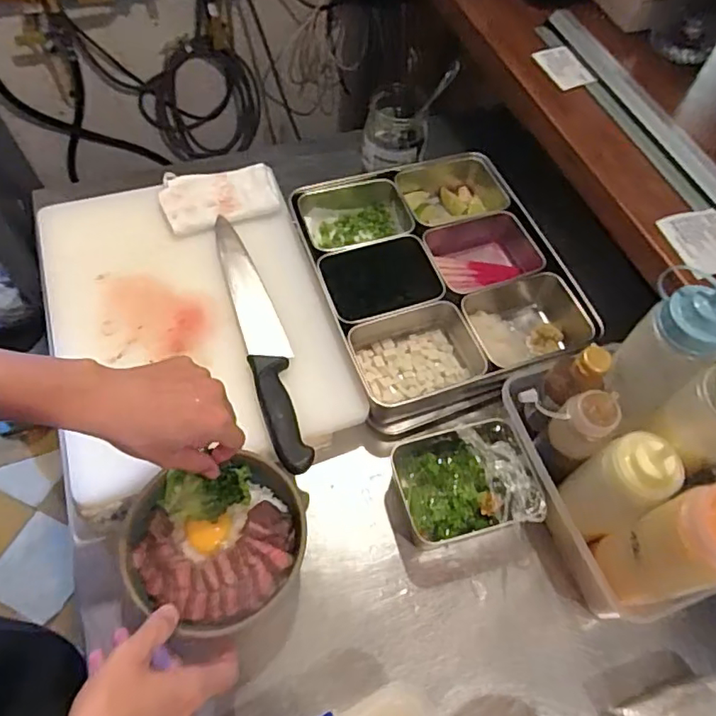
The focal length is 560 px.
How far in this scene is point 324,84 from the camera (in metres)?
1.370

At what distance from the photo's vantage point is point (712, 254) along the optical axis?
0.572 meters

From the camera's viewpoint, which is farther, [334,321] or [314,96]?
[314,96]

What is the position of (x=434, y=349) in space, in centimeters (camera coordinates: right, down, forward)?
(9.2, -1.1, 67.7)

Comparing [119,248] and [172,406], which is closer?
[172,406]

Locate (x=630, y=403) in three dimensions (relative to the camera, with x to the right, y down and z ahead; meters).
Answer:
(0.254, 0.042, 0.525)

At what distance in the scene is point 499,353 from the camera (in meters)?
0.680

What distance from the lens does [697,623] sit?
584 mm

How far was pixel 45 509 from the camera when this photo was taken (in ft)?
4.833

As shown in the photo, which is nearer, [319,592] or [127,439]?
[127,439]

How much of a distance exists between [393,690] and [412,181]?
62.8cm

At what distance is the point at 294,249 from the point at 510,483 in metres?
0.380

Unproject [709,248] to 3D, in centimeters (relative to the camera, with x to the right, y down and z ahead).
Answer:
(35.7, -11.1, 57.4)

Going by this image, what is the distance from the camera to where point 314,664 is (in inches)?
20.35

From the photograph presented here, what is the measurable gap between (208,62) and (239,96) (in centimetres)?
10.2

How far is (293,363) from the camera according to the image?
0.624 metres

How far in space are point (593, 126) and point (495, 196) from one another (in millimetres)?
168

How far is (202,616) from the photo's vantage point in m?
0.485

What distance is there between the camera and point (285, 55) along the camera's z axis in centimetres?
129.1

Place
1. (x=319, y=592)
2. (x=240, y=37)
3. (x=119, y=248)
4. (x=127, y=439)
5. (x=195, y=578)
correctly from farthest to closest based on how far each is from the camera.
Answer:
(x=240, y=37)
(x=119, y=248)
(x=319, y=592)
(x=195, y=578)
(x=127, y=439)

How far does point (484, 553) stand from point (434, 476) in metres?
0.091

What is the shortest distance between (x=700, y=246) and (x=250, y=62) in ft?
3.450

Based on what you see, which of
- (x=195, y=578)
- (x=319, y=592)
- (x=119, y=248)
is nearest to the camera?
(x=195, y=578)
